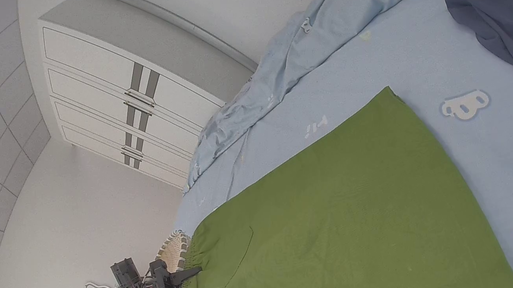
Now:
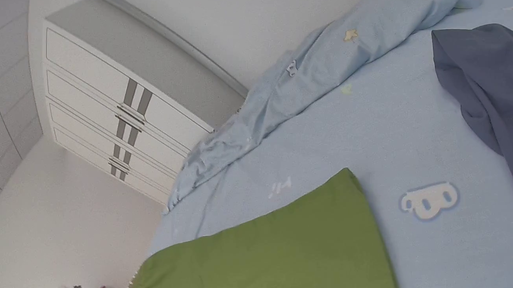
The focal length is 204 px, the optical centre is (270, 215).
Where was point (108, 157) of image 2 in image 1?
[120, 147]
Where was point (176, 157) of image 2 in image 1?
[189, 137]
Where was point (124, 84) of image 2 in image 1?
[130, 69]
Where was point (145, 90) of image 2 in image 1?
[152, 72]
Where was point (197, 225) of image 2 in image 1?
[228, 187]
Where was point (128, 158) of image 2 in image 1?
[141, 145]
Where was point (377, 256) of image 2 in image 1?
[431, 154]
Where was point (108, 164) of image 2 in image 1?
[121, 154]
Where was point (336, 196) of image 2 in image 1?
[379, 117]
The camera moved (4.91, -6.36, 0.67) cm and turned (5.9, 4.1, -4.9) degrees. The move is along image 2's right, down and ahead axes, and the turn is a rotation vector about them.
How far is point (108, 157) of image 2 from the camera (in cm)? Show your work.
In image 1: (120, 147)
Lens distortion: too large to triangulate
Depth ≈ 171.6 cm
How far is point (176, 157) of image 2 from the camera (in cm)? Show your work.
In image 1: (189, 137)
Lens distortion: too large to triangulate
Depth ≈ 156.7 cm
